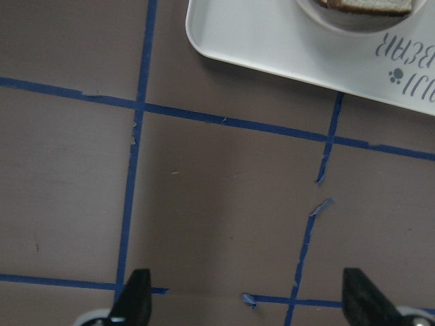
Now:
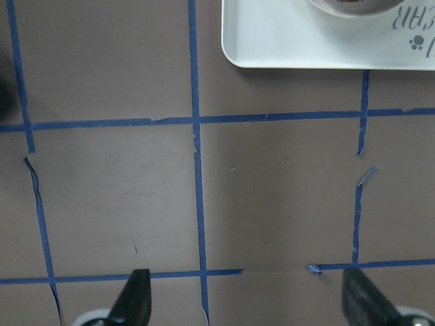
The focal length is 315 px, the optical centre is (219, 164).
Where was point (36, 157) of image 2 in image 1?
out of view
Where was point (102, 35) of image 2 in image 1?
out of view
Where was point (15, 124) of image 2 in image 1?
out of view
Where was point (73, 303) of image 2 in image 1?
out of view
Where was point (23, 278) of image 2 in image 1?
out of view
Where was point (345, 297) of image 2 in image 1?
on the gripper
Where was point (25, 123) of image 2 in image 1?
out of view
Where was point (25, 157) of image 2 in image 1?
out of view
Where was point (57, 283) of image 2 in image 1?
out of view
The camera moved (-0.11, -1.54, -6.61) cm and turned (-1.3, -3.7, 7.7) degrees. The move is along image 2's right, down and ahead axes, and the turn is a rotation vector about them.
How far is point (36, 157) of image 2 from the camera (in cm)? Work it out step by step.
Same point in image 1: out of view, so can't triangulate
Depth ≈ 45.9 cm
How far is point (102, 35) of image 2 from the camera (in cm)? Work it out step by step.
Same point in image 1: out of view, so can't triangulate
Depth ≈ 42.6 cm
